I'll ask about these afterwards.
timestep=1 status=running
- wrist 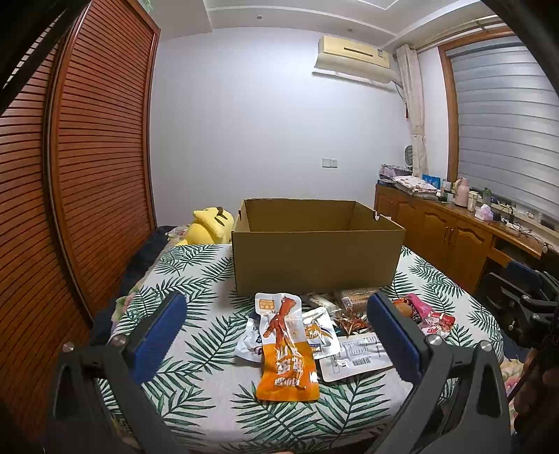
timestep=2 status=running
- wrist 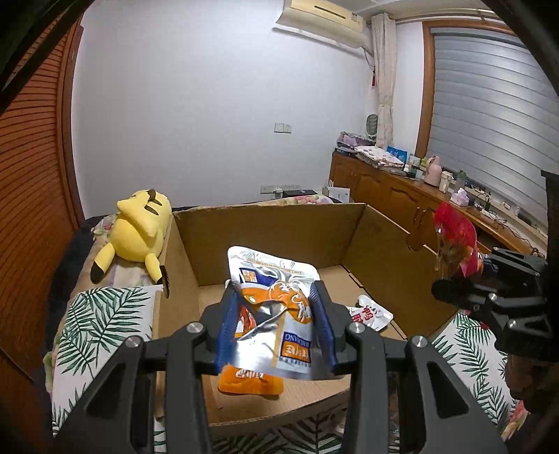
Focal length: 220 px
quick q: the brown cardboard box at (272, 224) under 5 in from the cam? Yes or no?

no

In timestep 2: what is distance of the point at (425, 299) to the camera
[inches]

9.2 in

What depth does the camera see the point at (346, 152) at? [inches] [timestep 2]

77.3 in

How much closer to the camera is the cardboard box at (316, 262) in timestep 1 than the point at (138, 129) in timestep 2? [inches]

39.3 in

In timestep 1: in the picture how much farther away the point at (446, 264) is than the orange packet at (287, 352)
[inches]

40.8 in

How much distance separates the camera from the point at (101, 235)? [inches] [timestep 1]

25.2 in

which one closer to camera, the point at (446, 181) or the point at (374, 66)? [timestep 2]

the point at (446, 181)

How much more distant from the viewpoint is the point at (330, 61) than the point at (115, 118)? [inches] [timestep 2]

15.9 in

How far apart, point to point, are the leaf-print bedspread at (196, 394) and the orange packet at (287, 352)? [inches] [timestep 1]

4.8 in

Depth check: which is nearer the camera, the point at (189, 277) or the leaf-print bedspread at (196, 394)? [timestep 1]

the leaf-print bedspread at (196, 394)

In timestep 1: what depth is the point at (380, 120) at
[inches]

80.5 in

